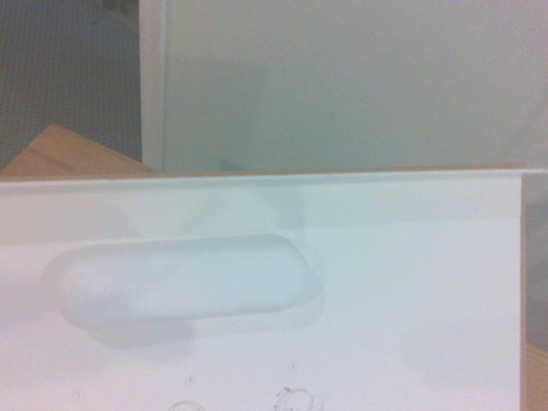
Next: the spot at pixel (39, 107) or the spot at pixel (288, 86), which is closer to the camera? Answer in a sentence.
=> The closer one is the spot at pixel (288, 86).
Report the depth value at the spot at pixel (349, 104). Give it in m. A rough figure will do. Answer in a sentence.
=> The spot at pixel (349, 104) sits about 0.78 m away.
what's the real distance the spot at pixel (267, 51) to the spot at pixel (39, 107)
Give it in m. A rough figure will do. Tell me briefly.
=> roughly 1.11 m
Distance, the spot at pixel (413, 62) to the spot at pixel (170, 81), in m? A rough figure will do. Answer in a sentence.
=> I'd say 0.41 m.
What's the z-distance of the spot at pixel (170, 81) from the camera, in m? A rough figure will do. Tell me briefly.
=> Around 0.89 m.
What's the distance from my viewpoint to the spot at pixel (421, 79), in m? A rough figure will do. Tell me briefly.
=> Close to 0.70 m.
